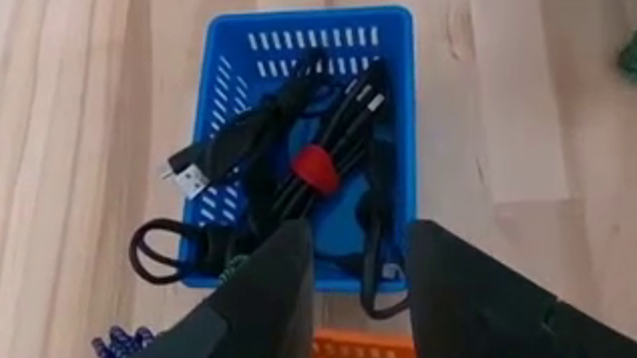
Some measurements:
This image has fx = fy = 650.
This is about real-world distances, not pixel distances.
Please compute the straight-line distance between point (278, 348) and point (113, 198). roughly 351 millimeters
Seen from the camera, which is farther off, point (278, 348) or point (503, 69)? point (503, 69)
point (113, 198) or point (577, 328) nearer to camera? point (577, 328)
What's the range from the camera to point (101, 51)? roughly 438 millimeters
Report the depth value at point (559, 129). roughly 371 millimeters
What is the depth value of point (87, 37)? roughly 444 millimeters
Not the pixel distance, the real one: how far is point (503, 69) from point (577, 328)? roughly 341 millimeters
